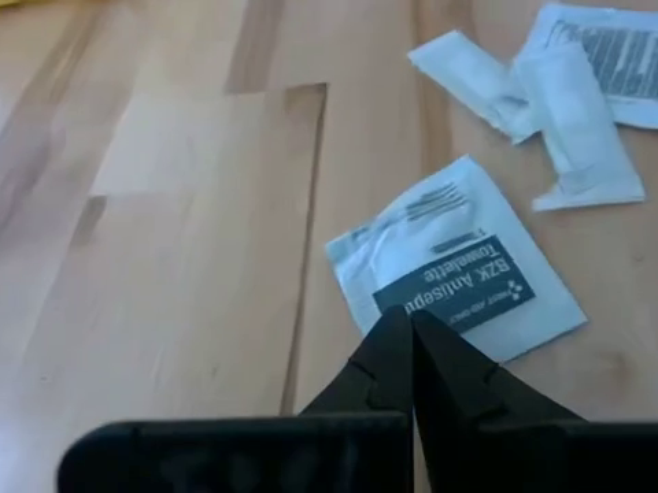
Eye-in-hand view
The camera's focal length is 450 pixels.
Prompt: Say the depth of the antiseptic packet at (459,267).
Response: It's 11.3 cm away.

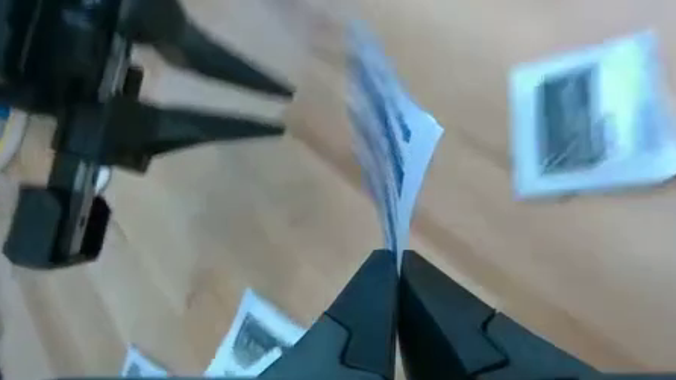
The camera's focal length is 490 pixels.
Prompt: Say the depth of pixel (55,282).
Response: It's 39.6 cm away.

